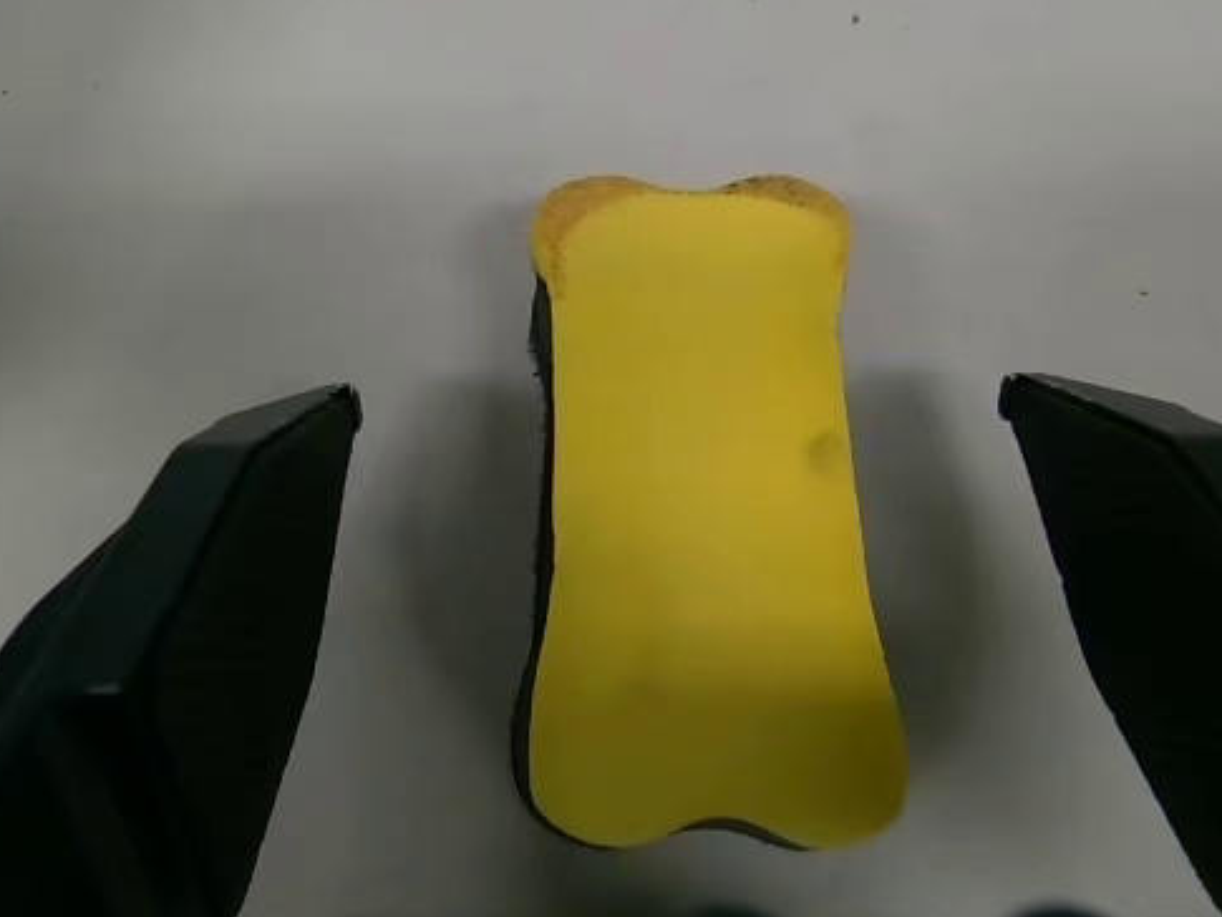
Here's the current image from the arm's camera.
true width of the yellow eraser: 3.2 centimetres
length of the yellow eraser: 6.5 centimetres
